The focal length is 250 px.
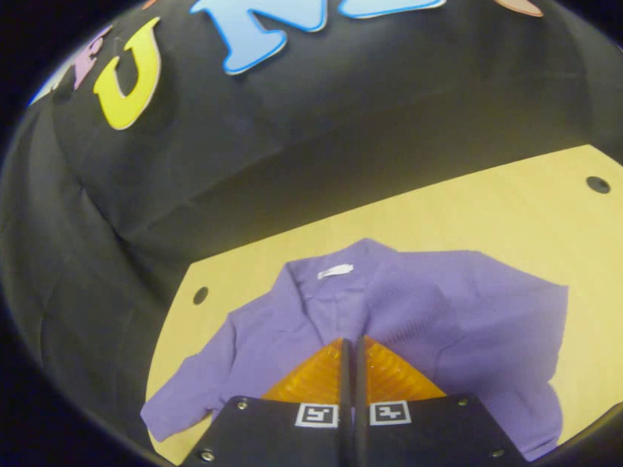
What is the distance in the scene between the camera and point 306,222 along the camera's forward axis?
56.1 cm

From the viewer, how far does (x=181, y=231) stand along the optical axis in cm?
64.9

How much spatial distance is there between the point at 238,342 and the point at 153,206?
50.5 centimetres

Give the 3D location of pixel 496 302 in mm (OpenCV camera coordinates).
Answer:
(187, 82, 181)

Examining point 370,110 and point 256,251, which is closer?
point 370,110

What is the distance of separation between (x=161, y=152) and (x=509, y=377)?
704 mm

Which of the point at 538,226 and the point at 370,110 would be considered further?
the point at 370,110

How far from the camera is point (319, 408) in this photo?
0.07 meters

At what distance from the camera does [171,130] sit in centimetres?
39.9

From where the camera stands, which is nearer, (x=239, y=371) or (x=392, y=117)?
(x=239, y=371)

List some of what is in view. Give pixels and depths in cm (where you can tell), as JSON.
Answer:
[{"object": "pale wooden table", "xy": [544, 208], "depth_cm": 24.5}, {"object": "purple garment", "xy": [409, 298]}]

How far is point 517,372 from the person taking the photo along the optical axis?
0.370 ft

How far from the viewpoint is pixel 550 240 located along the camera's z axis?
0.21 m

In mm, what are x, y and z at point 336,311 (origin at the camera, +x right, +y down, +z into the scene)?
(31, 121, 310)

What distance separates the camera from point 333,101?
341mm

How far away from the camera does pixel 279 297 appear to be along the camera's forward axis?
14.34 inches

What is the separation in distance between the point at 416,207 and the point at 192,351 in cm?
54.5

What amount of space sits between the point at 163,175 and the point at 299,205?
0.36m
